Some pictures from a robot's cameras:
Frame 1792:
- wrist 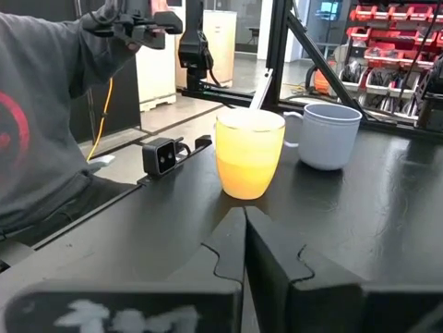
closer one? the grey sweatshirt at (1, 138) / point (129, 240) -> point (129, 240)
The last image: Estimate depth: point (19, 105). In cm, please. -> 53.5
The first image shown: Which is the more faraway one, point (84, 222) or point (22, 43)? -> point (22, 43)
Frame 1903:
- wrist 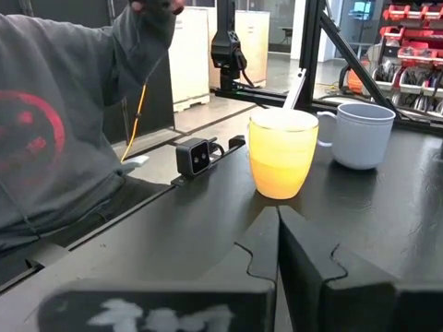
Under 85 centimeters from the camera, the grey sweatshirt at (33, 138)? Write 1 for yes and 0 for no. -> 1
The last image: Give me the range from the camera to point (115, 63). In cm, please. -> 67.5
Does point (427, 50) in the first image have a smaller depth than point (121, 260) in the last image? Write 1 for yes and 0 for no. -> 0
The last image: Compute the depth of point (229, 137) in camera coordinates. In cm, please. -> 285.7
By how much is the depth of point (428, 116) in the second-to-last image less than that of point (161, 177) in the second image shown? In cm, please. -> 150.6
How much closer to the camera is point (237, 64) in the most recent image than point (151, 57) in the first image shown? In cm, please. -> 242.4
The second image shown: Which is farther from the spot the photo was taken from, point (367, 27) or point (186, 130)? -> point (367, 27)
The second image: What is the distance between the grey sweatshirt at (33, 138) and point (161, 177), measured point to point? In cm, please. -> 158.5
